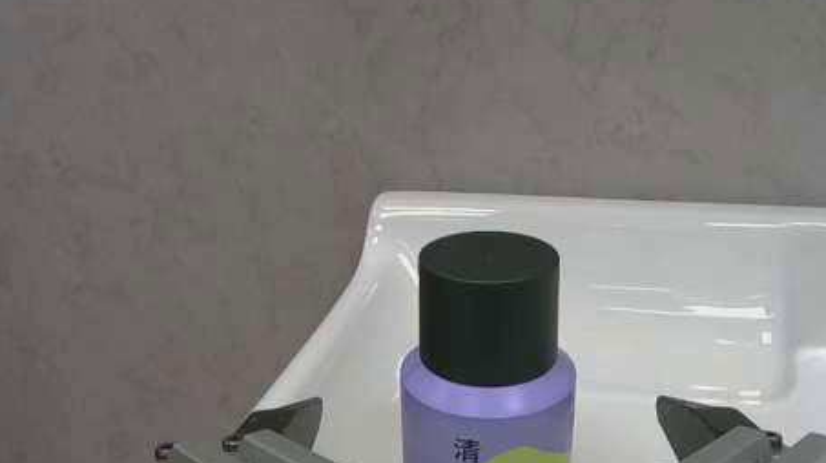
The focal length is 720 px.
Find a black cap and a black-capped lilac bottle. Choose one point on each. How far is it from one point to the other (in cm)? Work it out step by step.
Black cap: pixel (489, 283), depth: about 16.1 cm
Black-capped lilac bottle: pixel (489, 378), depth: about 16.7 cm
Difference across the image: about 2.3 cm
Depth difference = 16.7 - 16.1 = 0.6 cm
Straight-line distance = sqrt(difference across the image^2 + depth difference^2) = sqrt(2.3^2 + 0.6^2) = 2.4 cm
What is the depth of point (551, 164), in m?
0.379
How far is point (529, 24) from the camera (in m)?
0.356
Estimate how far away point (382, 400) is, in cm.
29.9
